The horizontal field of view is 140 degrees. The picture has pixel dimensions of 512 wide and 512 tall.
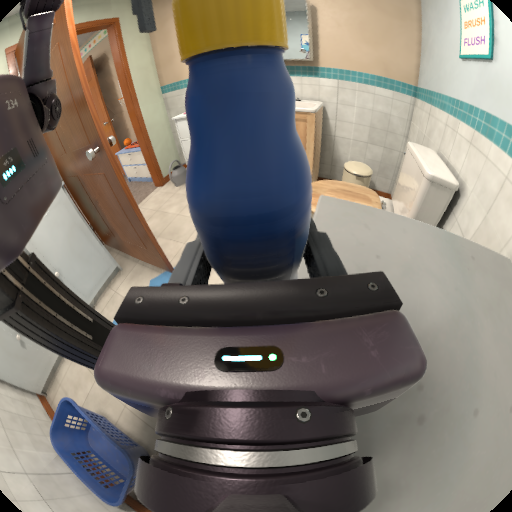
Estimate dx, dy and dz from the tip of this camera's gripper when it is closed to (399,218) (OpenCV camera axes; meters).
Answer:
(0.293, -0.055, 0.191)

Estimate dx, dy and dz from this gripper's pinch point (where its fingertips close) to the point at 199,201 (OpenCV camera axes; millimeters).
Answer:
(-22, 1, -86)

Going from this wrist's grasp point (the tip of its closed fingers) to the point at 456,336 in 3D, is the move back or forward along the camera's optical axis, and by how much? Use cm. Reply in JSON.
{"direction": "forward", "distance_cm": 2.8}

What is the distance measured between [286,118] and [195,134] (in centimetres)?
3.6

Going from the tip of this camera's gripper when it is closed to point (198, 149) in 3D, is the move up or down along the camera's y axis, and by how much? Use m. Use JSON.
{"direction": "up", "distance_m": 0.019}

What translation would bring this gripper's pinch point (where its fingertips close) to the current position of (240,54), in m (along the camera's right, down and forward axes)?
(-0.006, -0.054, -0.110)

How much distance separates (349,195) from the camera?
105.1cm

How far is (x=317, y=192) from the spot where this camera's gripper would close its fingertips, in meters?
1.036

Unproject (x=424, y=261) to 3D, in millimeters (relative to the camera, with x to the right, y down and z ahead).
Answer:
(293, 10, 281)

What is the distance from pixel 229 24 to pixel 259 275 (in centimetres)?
11.0

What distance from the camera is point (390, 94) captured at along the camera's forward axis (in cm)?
102.7

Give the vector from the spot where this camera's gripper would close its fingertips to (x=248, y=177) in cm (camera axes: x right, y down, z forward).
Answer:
(-0.3, -0.6, -9.3)

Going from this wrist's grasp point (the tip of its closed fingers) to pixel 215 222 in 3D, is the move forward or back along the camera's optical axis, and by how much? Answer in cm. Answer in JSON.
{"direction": "back", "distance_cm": 8.5}

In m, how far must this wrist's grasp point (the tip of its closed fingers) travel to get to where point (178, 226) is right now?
1.710

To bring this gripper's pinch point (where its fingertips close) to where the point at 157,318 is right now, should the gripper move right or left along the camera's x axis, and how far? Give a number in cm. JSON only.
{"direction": "left", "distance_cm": 3.6}

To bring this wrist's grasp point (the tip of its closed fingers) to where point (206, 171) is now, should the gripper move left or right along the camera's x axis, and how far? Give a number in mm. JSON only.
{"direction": "left", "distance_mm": 19}

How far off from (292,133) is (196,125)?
38mm

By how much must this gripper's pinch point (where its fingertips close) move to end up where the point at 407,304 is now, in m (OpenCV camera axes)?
(0.217, 0.091, 0.077)

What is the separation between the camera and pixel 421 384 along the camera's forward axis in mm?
166

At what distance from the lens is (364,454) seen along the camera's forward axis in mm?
130
